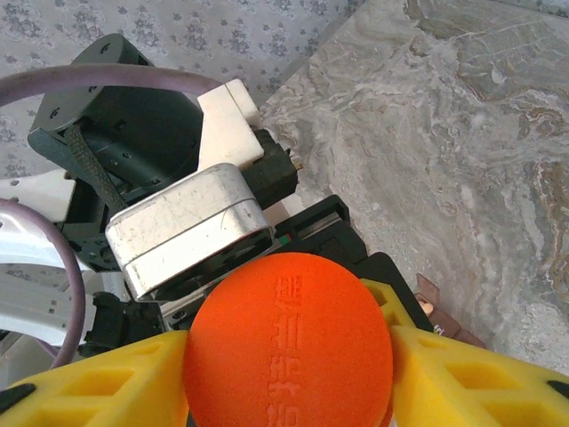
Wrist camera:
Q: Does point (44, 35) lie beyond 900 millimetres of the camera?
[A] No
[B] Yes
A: A
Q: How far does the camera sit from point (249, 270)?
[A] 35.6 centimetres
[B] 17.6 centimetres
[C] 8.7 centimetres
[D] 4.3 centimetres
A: C
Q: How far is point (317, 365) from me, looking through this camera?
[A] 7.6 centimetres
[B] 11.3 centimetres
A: A
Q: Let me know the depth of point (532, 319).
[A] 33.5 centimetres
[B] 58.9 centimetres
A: A
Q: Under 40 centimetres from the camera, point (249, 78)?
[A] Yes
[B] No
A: B
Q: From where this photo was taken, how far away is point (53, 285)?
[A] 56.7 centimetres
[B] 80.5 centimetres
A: B
